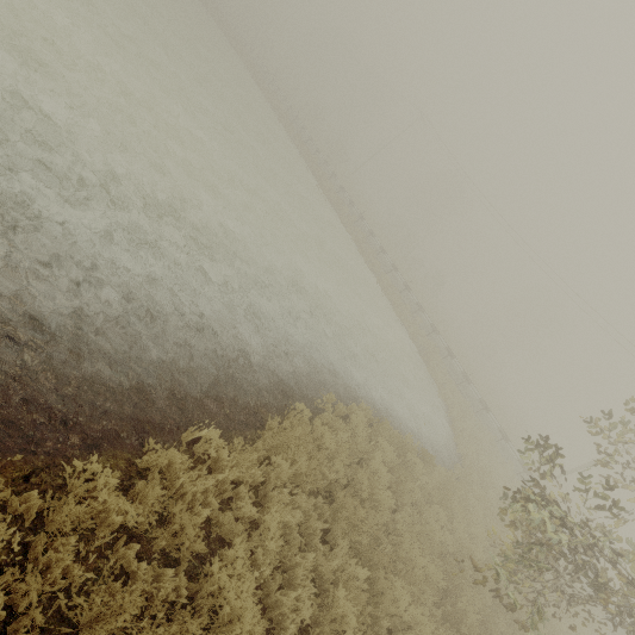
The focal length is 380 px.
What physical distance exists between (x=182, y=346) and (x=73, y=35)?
37.3ft

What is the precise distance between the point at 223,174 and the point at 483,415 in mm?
22359

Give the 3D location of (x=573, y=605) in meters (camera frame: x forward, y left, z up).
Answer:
(7.91, -5.13, -5.81)

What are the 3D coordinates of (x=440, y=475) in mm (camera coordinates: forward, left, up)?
(11798, -3711, -4841)

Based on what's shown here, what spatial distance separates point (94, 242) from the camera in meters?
6.18

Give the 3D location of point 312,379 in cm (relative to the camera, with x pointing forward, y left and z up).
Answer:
(959, 14, -157)

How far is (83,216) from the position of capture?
20.9 ft

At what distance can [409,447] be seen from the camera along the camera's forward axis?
34.7 feet

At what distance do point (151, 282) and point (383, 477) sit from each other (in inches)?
245

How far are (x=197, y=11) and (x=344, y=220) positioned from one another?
2752 cm

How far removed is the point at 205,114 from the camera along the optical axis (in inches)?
700

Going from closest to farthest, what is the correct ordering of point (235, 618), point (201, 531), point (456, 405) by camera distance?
point (235, 618), point (201, 531), point (456, 405)

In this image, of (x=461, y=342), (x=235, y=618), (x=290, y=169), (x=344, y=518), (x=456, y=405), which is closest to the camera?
(x=235, y=618)

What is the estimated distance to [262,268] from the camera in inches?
457

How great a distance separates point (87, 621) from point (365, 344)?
43.5 ft

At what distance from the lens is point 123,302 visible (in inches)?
230

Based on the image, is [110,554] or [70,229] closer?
[110,554]

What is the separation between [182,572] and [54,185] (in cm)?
628

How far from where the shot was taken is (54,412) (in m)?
3.94

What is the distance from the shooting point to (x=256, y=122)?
27.7 metres

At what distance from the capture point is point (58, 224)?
5763 millimetres

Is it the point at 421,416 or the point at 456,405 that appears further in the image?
the point at 456,405

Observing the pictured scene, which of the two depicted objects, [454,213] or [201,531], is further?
[454,213]
